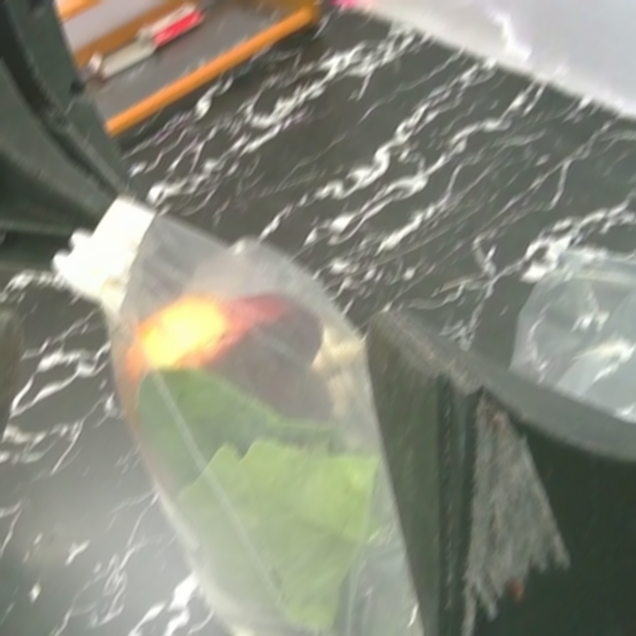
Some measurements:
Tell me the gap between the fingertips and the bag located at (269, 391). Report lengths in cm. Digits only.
5.2
